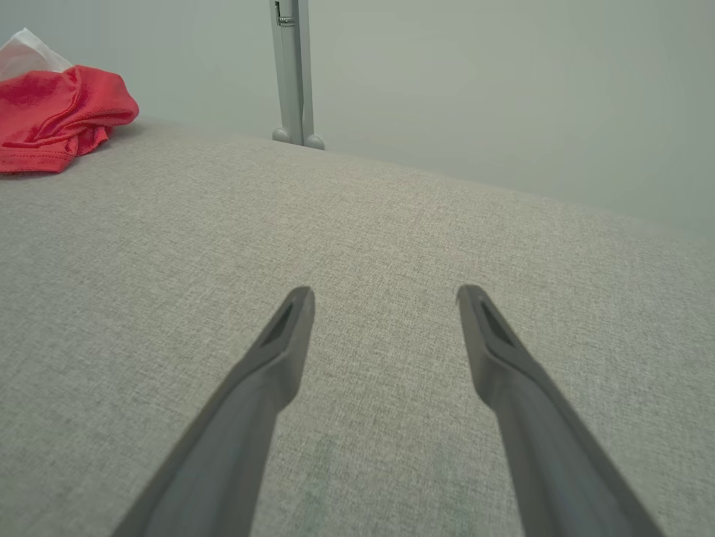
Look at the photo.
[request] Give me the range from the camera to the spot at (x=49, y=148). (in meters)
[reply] Maybe 0.304 meters.
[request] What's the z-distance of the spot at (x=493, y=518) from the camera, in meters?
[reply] I'd say 0.125 meters.
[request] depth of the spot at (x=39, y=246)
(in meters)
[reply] 0.228 meters or so.
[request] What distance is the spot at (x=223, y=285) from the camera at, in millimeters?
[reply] It's 203 millimeters away.
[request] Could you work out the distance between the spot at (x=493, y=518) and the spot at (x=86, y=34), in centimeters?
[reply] Around 102.3 centimeters, point to point.
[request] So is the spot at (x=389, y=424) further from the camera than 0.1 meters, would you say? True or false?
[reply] true
